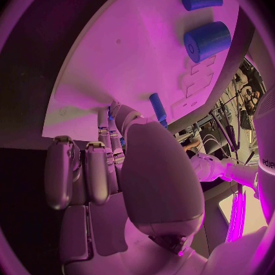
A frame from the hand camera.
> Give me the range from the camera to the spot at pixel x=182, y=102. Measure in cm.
The camera is 21.4 centimeters from the spot at pixel x=182, y=102.
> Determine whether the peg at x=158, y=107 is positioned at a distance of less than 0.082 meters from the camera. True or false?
False
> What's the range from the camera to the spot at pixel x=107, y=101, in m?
I'd say 0.130 meters.
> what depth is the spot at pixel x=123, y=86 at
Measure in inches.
4.6 inches or so.
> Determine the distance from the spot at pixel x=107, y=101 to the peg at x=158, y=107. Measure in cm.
About 8.1 centimeters.
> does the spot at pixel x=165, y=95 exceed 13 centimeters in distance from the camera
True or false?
True
